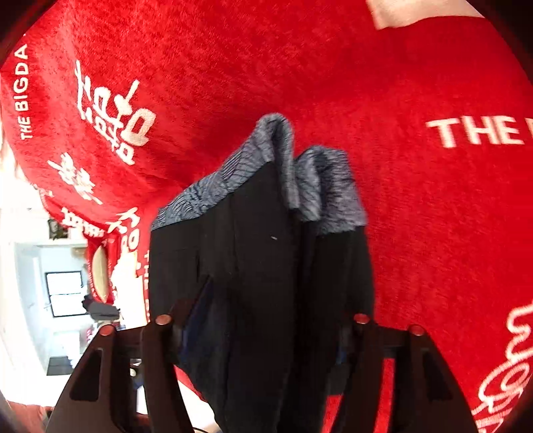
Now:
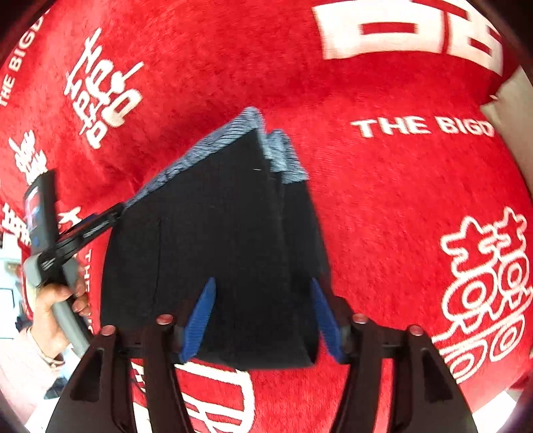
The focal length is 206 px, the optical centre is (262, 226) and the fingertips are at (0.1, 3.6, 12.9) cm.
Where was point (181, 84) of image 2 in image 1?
[191, 93]
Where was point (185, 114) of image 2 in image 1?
[212, 122]
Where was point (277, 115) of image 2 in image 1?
[329, 110]
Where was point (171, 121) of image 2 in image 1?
[199, 131]
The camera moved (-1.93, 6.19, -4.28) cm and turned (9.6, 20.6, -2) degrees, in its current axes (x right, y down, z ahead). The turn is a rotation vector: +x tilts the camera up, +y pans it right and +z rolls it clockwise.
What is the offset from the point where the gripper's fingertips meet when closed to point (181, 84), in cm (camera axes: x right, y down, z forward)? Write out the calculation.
Same point in image 1: (191, 93)
Lens distortion: too large to triangulate
Depth by eye ≈ 18.0 cm
Right of the camera ≈ -9.2 cm
Down from the camera ≈ -16.3 cm
Offset = (right, down, depth) - fingertips = (-9.2, -16.3, 18.0) - (0.1, 3.6, 12.9) = (-9.3, -19.9, 5.1) cm
Is that point where the fingertips would close? no
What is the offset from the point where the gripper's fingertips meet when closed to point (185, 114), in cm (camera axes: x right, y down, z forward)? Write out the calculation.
Same point in image 1: (212, 122)
Lens distortion: too large to triangulate
Depth by eye ≈ 22.2 cm
Right of the camera ≈ -9.8 cm
Down from the camera ≈ -14.5 cm
Offset = (right, down, depth) - fingertips = (-9.8, -14.5, 22.2) - (0.1, 3.6, 12.9) = (-9.9, -18.1, 9.3) cm
Is that point where the fingertips would close? no
